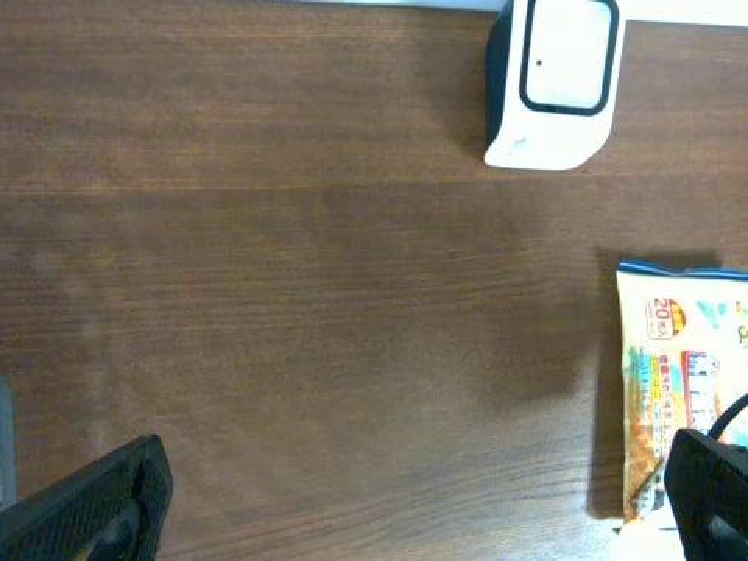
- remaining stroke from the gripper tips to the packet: 31 cm
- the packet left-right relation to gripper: right
